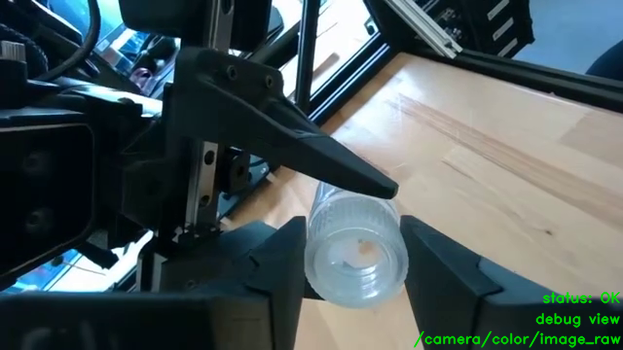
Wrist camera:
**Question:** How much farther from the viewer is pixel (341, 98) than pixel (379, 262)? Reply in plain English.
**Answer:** Taking pixel (379, 262) as the reference, pixel (341, 98) is farther away by 15.5 in.

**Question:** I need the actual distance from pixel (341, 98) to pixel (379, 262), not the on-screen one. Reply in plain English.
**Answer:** The Euclidean distance from pixel (341, 98) to pixel (379, 262) measures 16.6 in.

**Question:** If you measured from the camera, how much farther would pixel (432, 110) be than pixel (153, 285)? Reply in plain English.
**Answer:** Pixel (432, 110) is farther from the camera than pixel (153, 285) by 9.9 in.

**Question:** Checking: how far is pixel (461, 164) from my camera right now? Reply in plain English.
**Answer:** The camera sees pixel (461, 164) at a depth of 12.7 in.

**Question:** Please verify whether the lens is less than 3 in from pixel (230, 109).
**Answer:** no

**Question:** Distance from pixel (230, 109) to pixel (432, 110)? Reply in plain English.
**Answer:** The distance separating pixel (432, 110) and pixel (230, 109) is roughly 13.0 in.

